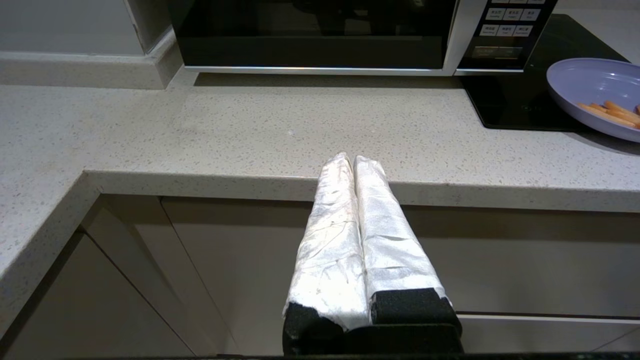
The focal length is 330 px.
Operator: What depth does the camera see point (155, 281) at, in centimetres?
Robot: 54.6 cm
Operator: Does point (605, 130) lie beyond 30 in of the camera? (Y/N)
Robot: N
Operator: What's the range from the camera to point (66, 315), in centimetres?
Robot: 36.4 cm
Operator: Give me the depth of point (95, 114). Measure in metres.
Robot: 0.431 m
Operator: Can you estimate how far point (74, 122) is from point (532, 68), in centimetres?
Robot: 67.6 cm
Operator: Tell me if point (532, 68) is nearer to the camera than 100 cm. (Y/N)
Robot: Y
